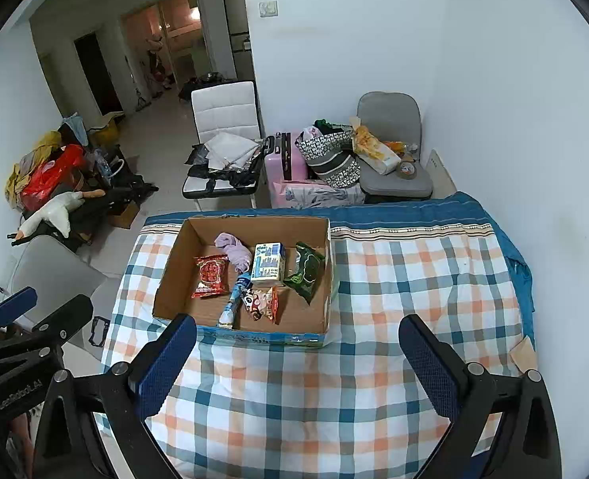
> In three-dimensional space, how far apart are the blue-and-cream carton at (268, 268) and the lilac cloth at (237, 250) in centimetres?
9.3 cm.
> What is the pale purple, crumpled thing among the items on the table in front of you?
It is a soft, bunched-up piece of lavender cloth.
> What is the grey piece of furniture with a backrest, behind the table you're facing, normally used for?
It is a chair, normally used for sitting on.
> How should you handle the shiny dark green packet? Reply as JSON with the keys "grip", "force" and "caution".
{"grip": "pinch it across its narrower side", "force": "gentle", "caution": "squeezing too hard could crush the contents or burst the packet"}
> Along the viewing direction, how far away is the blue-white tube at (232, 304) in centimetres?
49.3 cm.
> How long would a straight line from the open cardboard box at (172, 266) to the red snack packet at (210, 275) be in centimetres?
9.2 cm.
